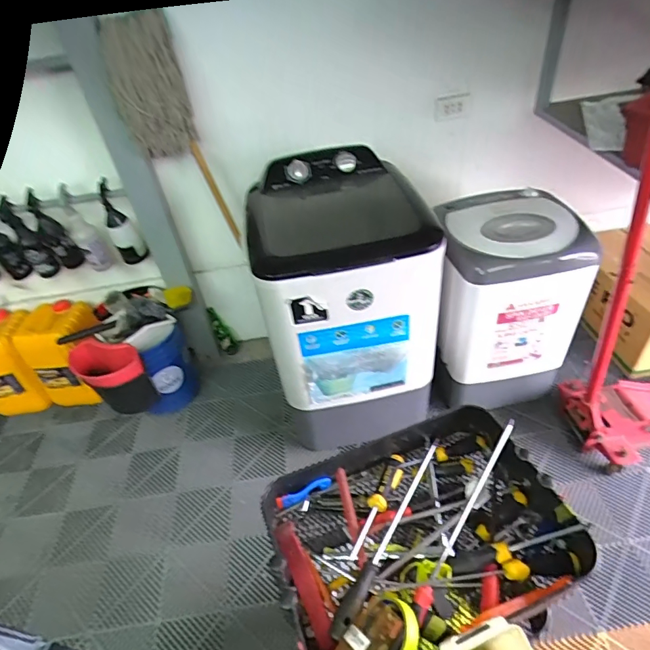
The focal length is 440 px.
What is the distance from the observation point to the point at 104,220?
1.512 meters

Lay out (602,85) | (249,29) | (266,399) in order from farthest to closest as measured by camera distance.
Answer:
1. (602,85)
2. (266,399)
3. (249,29)

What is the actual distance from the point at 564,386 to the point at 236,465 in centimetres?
121.4

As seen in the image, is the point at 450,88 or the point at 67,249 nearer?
the point at 450,88

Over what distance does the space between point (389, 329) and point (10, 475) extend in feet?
5.064

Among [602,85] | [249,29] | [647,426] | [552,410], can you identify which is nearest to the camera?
[249,29]

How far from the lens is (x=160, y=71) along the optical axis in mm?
1239

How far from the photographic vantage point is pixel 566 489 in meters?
1.425

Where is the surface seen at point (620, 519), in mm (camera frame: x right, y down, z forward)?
(899, 589, 1348)

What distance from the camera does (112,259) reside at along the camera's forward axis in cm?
163.9

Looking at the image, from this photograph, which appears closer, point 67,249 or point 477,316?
point 477,316

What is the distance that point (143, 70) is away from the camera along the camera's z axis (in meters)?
1.214

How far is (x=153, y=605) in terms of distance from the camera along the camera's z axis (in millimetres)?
1301

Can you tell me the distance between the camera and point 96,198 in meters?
1.454

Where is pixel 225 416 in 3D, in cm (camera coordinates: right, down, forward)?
(-40.0, 36.8, 178.3)

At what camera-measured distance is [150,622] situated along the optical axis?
1.271m

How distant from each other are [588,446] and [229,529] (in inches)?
48.24

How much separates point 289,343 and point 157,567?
2.726 ft

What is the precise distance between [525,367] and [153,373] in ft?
4.370

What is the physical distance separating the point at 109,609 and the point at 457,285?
4.578 feet

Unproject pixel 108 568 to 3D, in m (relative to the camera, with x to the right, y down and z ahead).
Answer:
(-0.681, 0.767, 1.396)

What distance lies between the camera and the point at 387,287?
112.1 centimetres

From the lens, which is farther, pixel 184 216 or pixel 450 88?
pixel 184 216
